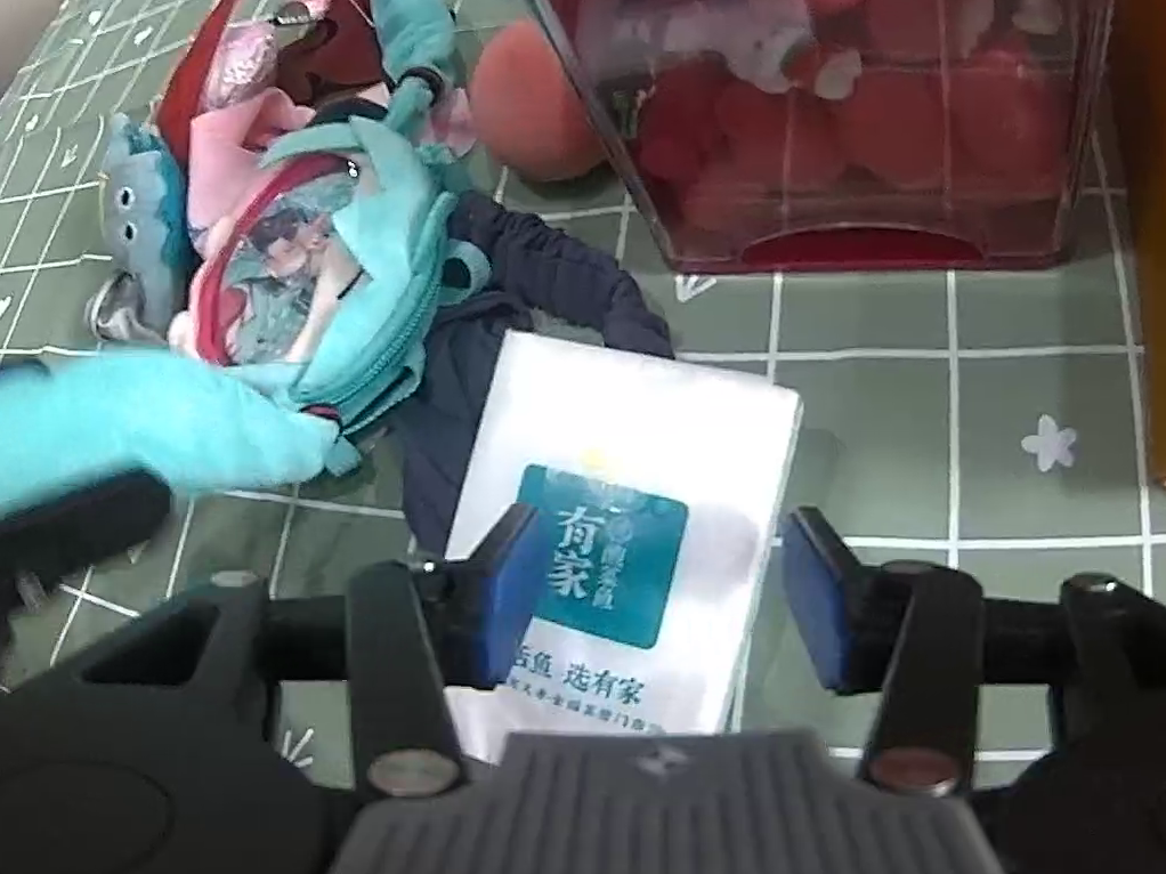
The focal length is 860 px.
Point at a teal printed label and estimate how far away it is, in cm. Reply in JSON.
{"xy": [621, 535], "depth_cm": 16.6}
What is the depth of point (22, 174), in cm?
39.5
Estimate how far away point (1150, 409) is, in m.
0.18
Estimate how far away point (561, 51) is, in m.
0.17
